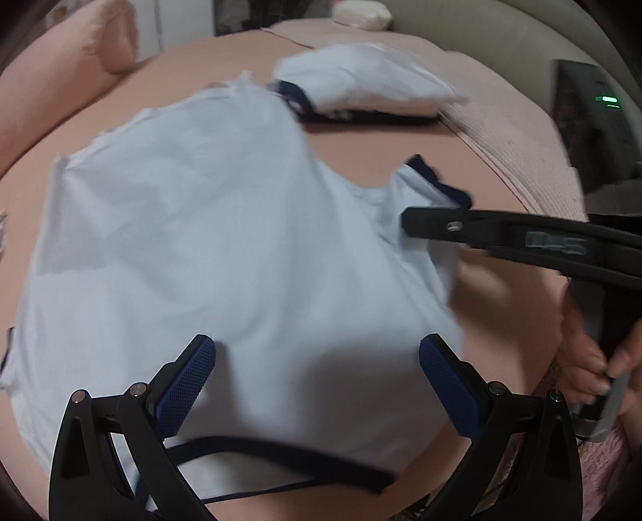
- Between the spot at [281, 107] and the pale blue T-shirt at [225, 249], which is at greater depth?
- the spot at [281, 107]
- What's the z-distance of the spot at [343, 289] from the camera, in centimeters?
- 13.9 cm
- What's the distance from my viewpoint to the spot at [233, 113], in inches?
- 9.4 in
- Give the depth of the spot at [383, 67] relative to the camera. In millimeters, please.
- 223 mm
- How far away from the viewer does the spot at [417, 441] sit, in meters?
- 0.107 m
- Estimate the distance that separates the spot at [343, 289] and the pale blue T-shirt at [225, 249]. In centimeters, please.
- 7.7 cm
